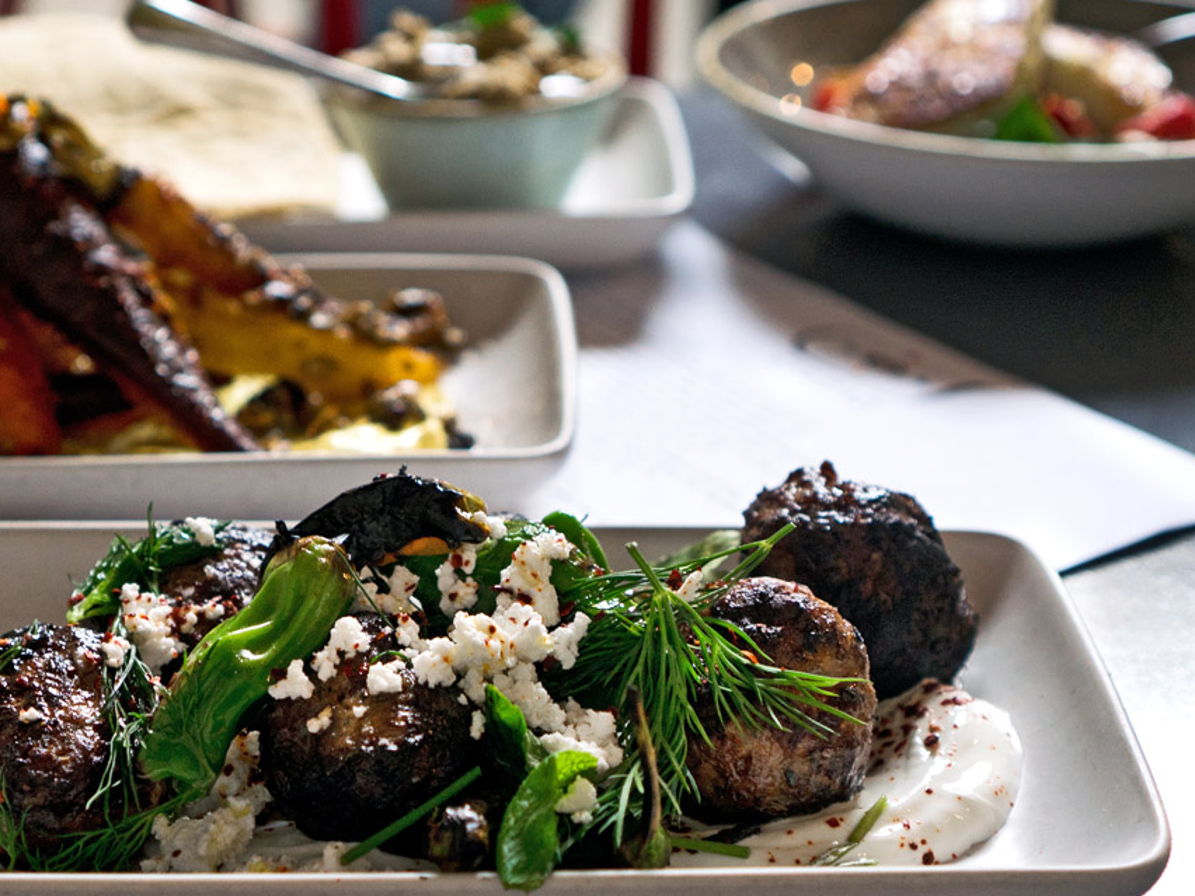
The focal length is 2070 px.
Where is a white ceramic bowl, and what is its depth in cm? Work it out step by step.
Pixel: (474, 147)
Opposite edges: (354, 150), (595, 142)
Apparent size = sqrt((595 - 354)^2 + (150 - 142)^2) = 241 px
Physical size ≈ 7.8 cm
Distance from the camera = focal length * physical size / apparent size = 2070 * 7.8 / 241 = 67.0 cm
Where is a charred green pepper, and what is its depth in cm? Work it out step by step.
Pixel: (246, 662)
Opposite edges: (154, 777), (338, 547)
Apparent size = sqrt((338 - 154)^2 + (777 - 547)^2) = 295 px
Physical size ≈ 5.3 cm
Distance from the camera = focal length * physical size / apparent size = 2070 * 5.3 / 295 = 37.2 cm
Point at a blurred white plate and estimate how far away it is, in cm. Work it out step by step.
Pixel: (560, 234)
Opposite edges: (254, 239), (690, 170)
Apparent size = sqrt((690 - 254)^2 + (239 - 170)^2) = 441 px
Physical size ≈ 14.0 cm
Distance from the camera = focal length * physical size / apparent size = 2070 * 14.0 / 441 = 65.7 cm
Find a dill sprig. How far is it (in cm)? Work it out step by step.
Pixel: (687, 661)
Opposite edges: (572, 595), (828, 732)
Apparent size = sqrt((828 - 572)^2 + (732 - 595)^2) = 290 px
Physical size ≈ 5.3 cm
Distance from the camera = focal length * physical size / apparent size = 2070 * 5.3 / 290 = 37.8 cm
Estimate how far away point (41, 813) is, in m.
0.368
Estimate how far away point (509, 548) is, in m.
0.394
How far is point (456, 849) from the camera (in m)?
0.356
